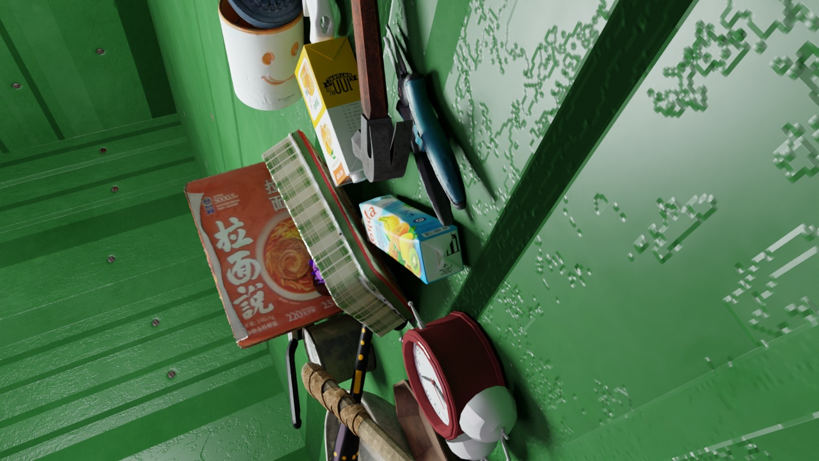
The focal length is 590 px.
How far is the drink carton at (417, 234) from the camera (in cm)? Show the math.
Opposite edges: (367, 200), (460, 271)
Physical size ≈ 9.5 cm
Size in the image = √((460 − 367)² + (271 − 200)²) = 117 px
Distance from the camera = focal length × physical size ÷ size in the image = 590 × 9.5 ÷ 117 = 47.9 cm
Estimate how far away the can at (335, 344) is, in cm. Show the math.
Opposite edges: (340, 313), (340, 383)
Physical size ≈ 9.7 cm
Size in the image = 383 − 313 = 70 px
Distance from the camera = focal length × physical size ÷ size in the image = 590 × 9.7 ÷ 70 = 81.8 cm
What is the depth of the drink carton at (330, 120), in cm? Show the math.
Opposite edges: (319, 42), (352, 182)
Physical size ≈ 13.0 cm
Size in the image = √((352 − 319)² + (182 − 42)²) = 144 px
Distance from the camera = focal length × physical size ÷ size in the image = 590 × 13.0 ÷ 144 = 53.3 cm
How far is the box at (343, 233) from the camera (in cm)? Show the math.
Opposite edges: (276, 143), (389, 332)
Physical size ≈ 22.0 cm
Size in the image = √((389 − 276)² + (332 − 143)²) = 220 px
Distance from the camera = focal length × physical size ÷ size in the image = 590 × 22.0 ÷ 220 = 59.0 cm
